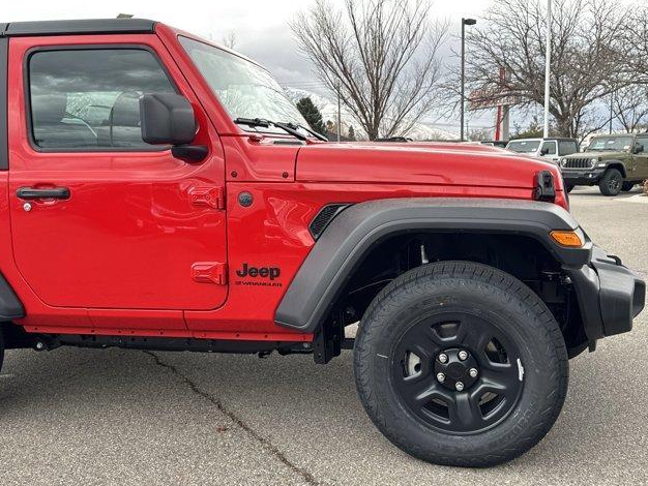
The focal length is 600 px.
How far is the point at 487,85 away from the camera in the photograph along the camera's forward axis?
29168 mm

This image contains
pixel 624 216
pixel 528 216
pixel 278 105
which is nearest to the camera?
pixel 528 216

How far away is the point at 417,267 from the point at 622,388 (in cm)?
164

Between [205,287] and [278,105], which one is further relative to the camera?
[278,105]

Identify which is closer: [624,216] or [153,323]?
[153,323]

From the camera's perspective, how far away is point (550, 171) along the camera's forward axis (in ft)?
8.29

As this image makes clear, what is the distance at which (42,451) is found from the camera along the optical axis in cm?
273

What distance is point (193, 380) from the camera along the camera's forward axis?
3.58m

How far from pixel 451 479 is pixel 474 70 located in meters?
29.0

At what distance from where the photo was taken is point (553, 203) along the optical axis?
2.49m

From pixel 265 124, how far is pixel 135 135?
62 centimetres

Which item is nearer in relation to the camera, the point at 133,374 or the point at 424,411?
the point at 424,411

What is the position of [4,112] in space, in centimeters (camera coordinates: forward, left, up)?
(276, 148, 60)

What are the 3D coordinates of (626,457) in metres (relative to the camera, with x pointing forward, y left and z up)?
(2.59, -1.31, -0.93)

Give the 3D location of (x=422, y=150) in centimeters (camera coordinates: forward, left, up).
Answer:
(261, -43, 40)

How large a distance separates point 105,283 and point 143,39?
1.11 metres

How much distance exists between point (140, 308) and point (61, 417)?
895mm

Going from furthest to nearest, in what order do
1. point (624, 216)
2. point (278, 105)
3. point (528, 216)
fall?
point (624, 216) → point (278, 105) → point (528, 216)

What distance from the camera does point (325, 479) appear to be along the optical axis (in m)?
2.46

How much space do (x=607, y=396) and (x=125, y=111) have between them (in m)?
2.88

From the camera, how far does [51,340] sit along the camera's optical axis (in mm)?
3051

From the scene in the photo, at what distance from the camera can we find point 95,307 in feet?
8.96

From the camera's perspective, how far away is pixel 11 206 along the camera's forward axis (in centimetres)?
271
